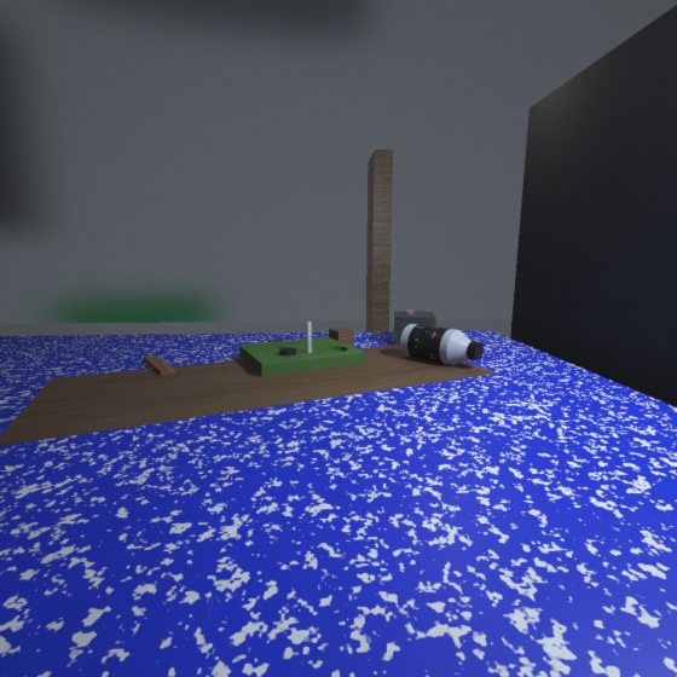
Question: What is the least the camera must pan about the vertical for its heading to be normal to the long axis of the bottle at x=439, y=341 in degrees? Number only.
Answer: 45

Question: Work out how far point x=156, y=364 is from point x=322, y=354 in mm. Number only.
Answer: 264

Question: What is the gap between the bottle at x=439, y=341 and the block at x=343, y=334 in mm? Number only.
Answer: 123

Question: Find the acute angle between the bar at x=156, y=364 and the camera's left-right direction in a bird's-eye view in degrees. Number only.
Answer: 53

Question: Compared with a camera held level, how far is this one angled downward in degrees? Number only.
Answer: 11

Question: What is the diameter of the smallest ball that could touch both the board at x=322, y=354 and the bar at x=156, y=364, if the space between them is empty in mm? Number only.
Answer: 114

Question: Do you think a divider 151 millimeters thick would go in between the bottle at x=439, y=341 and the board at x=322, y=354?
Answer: no

